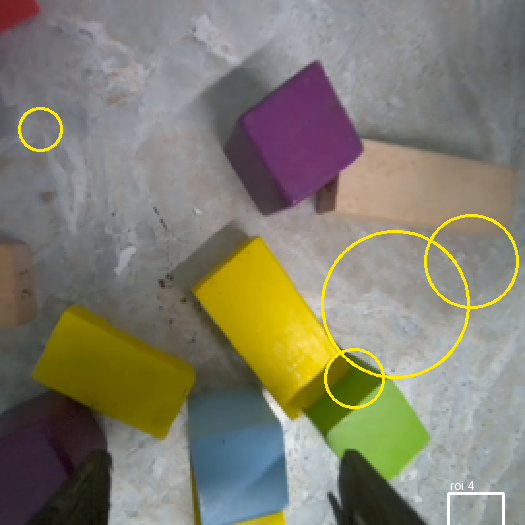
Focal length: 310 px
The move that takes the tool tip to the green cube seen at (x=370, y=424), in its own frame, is 5 centimetres to the right, 0 centimetres up and 1 centimetre forward.
